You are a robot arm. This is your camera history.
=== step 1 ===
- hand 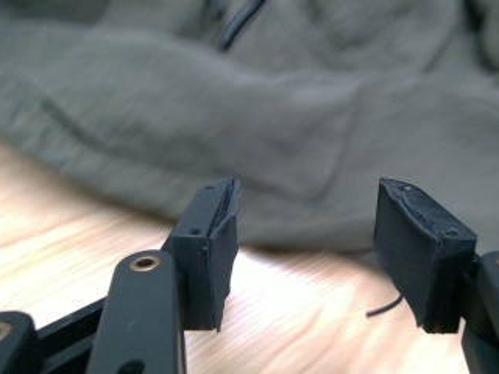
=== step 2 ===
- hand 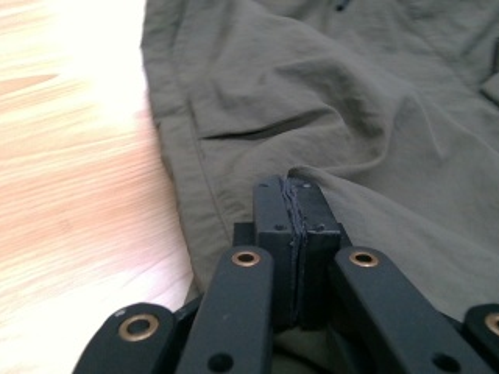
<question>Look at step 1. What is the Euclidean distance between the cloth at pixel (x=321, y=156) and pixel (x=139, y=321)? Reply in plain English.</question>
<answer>Estimated: 15.7 centimeters.</answer>
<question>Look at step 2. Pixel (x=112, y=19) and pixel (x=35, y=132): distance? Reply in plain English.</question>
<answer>roughly 11.4 centimeters</answer>
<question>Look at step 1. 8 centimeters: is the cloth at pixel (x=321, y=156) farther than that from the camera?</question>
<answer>yes</answer>
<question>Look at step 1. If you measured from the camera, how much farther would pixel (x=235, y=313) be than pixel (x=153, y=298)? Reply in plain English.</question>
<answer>Approximately 7.3 centimeters.</answer>
